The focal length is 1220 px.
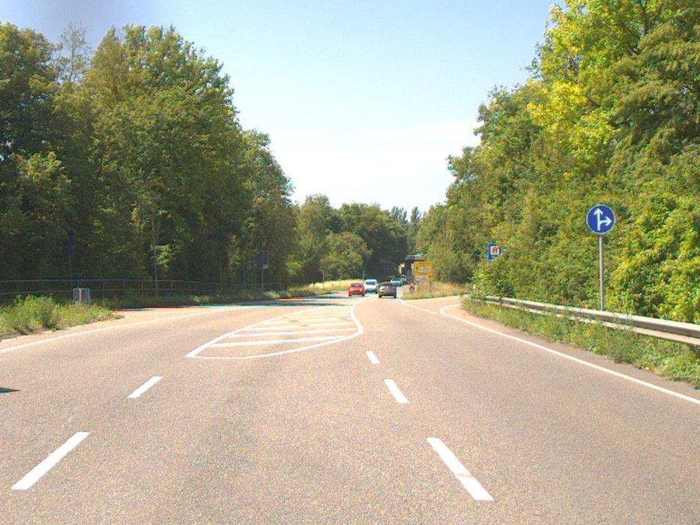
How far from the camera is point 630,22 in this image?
3890 cm

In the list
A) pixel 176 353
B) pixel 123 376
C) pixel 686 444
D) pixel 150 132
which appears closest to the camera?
pixel 686 444

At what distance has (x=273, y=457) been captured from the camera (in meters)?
9.78

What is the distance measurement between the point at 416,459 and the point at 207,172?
65.2 m

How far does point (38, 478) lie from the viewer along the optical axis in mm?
8549

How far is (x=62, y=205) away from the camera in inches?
2219

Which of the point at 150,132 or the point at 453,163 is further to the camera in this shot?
the point at 150,132

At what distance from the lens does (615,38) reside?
36.3 metres

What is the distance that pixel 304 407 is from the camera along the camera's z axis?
44.0 ft

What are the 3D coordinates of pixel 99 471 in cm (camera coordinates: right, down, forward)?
(-185, 147, 889)

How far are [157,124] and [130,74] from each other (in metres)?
3.90

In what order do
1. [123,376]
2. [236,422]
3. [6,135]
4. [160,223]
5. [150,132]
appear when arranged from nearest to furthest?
[236,422] < [123,376] < [6,135] < [150,132] < [160,223]

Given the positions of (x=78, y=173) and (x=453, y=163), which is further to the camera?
(x=453, y=163)

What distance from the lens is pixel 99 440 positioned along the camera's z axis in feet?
34.2

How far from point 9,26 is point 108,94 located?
13.4 meters

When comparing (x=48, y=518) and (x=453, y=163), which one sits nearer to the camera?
(x=48, y=518)

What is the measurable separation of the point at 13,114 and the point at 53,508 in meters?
52.8

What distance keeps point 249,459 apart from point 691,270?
649 inches

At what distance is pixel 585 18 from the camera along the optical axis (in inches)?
1359

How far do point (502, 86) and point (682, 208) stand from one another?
33.3 metres

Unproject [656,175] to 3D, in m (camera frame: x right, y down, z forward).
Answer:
(7.59, -2.05, 30.53)

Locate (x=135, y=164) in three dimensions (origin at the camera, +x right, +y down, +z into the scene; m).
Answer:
(-12.83, -5.59, 72.13)

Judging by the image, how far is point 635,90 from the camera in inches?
1280
